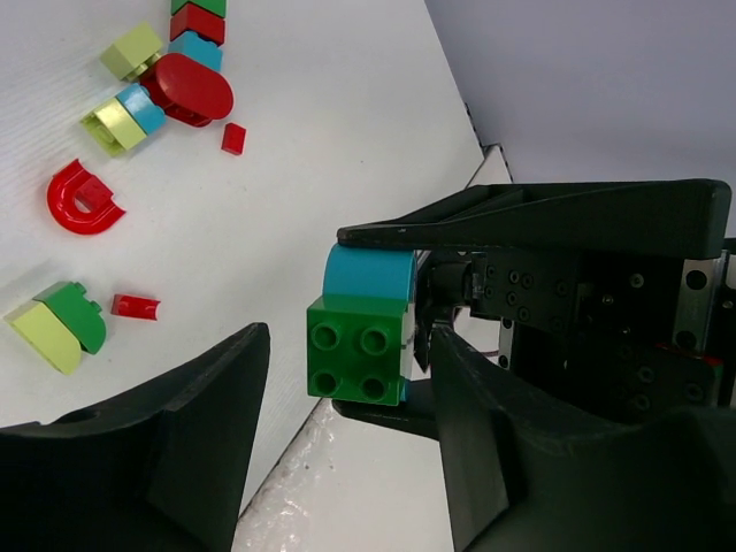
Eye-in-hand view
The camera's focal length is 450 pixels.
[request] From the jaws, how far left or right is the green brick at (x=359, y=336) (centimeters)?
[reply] Probably 0.4 cm right.
